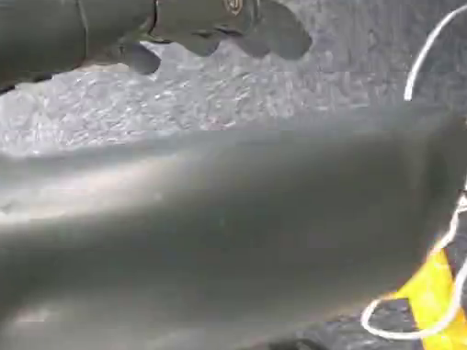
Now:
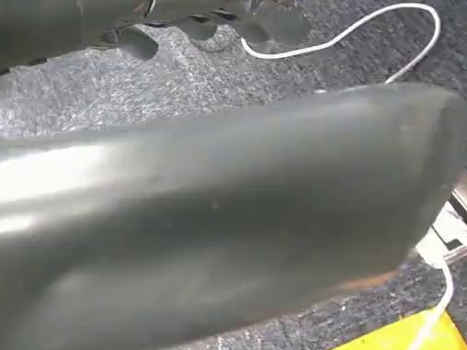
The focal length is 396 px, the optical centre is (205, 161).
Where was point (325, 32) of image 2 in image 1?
out of view
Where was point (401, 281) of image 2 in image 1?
hidden
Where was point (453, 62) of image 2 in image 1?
out of view
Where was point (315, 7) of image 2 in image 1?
out of view
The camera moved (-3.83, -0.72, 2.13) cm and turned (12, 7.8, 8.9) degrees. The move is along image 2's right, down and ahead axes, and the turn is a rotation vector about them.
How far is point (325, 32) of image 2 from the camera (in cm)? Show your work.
Match in image 1: out of view, so can't triangulate
Estimated depth ≈ 67.0 cm
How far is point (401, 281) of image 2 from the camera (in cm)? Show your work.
Match in image 1: hidden, so can't triangulate
Estimated depth ≈ 50.8 cm
